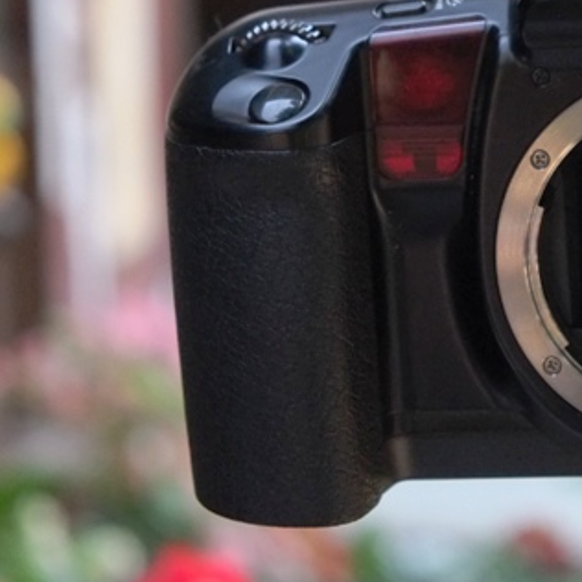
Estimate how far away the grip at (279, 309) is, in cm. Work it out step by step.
Edge pixels: (264, 152), (294, 528)
Real size ≈ 6.6 cm
Size in pixels = √((294 − 264)² + (528 − 152)²) = 377 px
Focal length ≈ 2620 px
Distance from the camera = focal length × real size ÷ size in pixels = 2620 × 6.6 ÷ 377 = 45.9 cm
